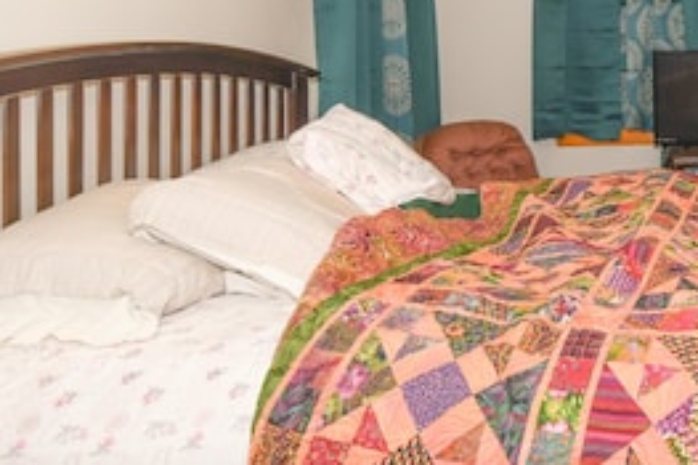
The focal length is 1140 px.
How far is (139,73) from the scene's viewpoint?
2817 mm

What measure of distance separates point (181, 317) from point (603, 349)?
80 cm

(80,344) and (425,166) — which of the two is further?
(425,166)

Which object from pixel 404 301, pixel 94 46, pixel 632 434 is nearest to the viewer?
pixel 632 434

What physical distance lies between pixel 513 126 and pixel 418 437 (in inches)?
162

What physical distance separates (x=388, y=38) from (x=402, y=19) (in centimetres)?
11

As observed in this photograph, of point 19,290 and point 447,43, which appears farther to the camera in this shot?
point 447,43

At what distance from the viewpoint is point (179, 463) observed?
5.78 ft

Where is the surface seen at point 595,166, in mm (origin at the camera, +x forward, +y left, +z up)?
(5704, -1252, 338)

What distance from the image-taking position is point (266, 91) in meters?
3.73

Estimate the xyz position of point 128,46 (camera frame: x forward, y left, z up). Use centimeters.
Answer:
(275, 50, 43)

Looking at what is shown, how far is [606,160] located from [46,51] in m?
3.76

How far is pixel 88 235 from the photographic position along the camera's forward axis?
215cm

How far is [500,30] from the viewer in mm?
5712

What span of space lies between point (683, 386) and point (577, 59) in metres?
4.17

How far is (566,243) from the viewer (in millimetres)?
2410

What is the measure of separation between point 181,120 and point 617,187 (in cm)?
117

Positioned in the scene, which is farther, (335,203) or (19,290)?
(335,203)

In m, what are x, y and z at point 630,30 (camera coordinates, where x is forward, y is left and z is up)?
(5.48, -1.38, 1.00)

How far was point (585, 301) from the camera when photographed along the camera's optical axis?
1838 mm

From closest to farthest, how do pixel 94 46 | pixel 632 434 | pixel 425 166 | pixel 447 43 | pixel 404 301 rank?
pixel 632 434 → pixel 404 301 → pixel 94 46 → pixel 425 166 → pixel 447 43

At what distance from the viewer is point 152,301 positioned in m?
2.06

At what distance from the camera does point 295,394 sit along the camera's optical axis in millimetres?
1741
